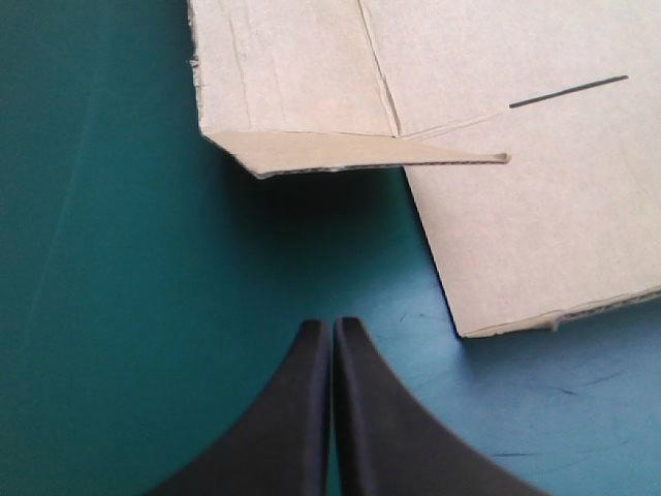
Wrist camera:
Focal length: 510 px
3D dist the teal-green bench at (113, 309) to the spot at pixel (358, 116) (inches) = 6
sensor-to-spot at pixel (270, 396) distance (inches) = 3
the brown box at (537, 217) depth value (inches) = 9
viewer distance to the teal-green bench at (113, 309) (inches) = 9
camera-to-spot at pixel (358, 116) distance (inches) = 10
